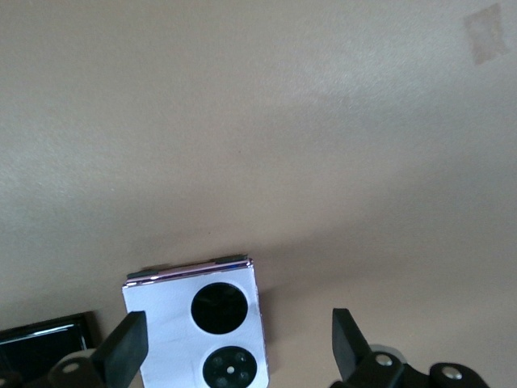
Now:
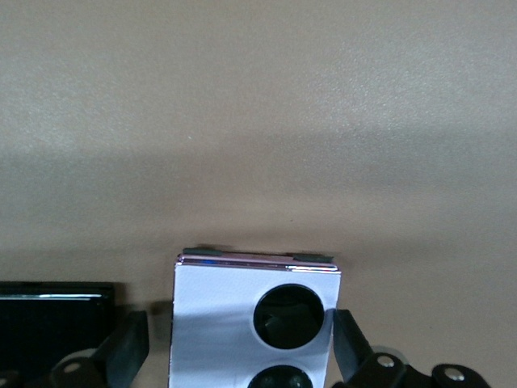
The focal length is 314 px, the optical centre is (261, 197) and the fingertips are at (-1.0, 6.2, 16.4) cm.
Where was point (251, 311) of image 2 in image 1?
[189, 311]
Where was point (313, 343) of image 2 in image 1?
[245, 324]
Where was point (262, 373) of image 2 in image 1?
[211, 355]
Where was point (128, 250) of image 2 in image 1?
[88, 285]
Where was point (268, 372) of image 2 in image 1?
[216, 354]
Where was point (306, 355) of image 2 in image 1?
[242, 335]
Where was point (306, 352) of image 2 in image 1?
[241, 332]
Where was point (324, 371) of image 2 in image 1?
[261, 345]
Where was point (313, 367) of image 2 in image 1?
[251, 343]
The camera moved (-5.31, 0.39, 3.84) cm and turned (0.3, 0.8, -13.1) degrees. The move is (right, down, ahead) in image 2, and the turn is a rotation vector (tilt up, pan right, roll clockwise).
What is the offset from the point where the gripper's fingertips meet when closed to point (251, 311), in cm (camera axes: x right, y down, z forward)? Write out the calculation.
In image 1: (189, 311)
Lens distortion: small
Corrected for the turn = (189, 311) rotated by (-0.3, -0.8, 13.1) degrees = (160, 293)
Disparity in x = 160 - 251 = -91 px
Pixels from centre = 160 - 261 = -101 px
Depth = (focal length * move right - pixels from centre * move ahead) / disparity = (314 * (-5.31) - (-101) * 3.84) / (-91) = (-1667.34 - (-387.84)) / (-91) = -1279.5 / (-91) = 14.1 cm
Right of the camera = (x - centre x) * depth / focal length = (251 - 261) * 14.1 / 314 = -0.4 cm
Down from the camera = (y - centre y) * depth / focal length = (311 - 197) * 14.1 / 314 = 5.1 cm
Offset = (right, down, depth) - fingertips = (-0.4, 5.1, 14.1) - (-1.0, 6.2, 16.4) = (0.6, -1.1, -2.3) cm
Would closing now pinch that exact spot? maybe
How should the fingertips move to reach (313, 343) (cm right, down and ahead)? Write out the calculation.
In image 1: (245, 324)
Lens distortion: small
Corrected for the turn = (245, 324) rotated by (-0.3, -0.8, 13.1) degrees = (212, 319)
Disparity in x = 212 - 313 = -101 px
Pixels from centre = 212 - 261 = -49 px
Depth = (focal length * move right - pixels from centre * move ahead) / disparity = (314 * (-5.31) - (-49) * 3.84) / (-101) = (-1667.34 - (-188.16)) / (-101) = -1479.18 / (-101) = 14.6 cm
Right of the camera = (x - centre x) * depth / focal length = (313 - 261) * 14.6 / 314 = 2.4 cm
Down from the camera = (y - centre y) * depth / focal length = (343 - 197) * 14.6 / 314 = 6.8 cm
Offset = (right, down, depth) - fingertips = (2.4, 6.8, 14.6) - (-1.0, 6.2, 16.4) = (3.4, 0.6, -1.8) cm
Would closing now pinch that exact spot? maybe
